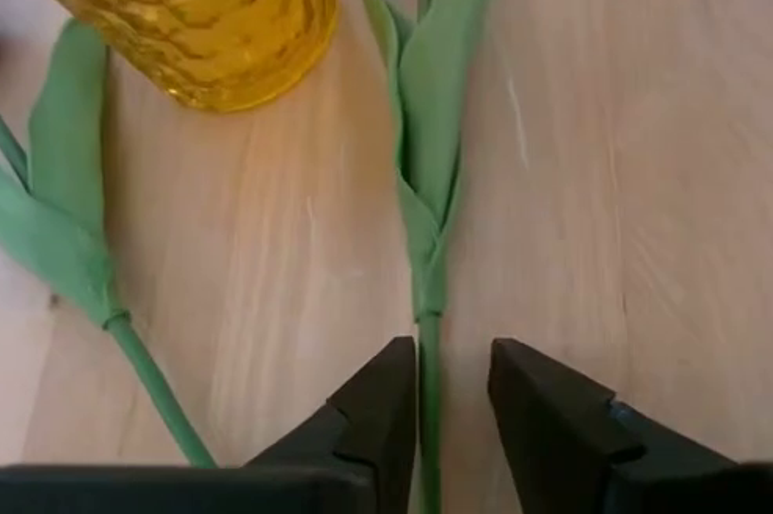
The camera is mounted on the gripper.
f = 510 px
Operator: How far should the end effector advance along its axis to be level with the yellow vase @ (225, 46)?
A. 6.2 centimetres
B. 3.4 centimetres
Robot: B. 3.4 centimetres
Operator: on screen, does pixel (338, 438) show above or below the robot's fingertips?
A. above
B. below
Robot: B. below
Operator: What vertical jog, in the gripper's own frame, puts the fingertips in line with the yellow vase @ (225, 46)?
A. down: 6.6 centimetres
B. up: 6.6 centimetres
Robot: B. up: 6.6 centimetres
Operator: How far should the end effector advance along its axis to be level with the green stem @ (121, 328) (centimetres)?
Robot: 1.2 centimetres
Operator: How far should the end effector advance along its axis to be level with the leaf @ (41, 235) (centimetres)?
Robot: 2.1 centimetres
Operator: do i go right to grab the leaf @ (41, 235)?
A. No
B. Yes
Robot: A. No
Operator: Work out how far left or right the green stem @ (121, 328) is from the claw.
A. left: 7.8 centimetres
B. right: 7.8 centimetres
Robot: A. left: 7.8 centimetres
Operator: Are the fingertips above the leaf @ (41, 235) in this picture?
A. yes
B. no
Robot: B. no
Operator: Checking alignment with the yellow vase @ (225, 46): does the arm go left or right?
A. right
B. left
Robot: B. left
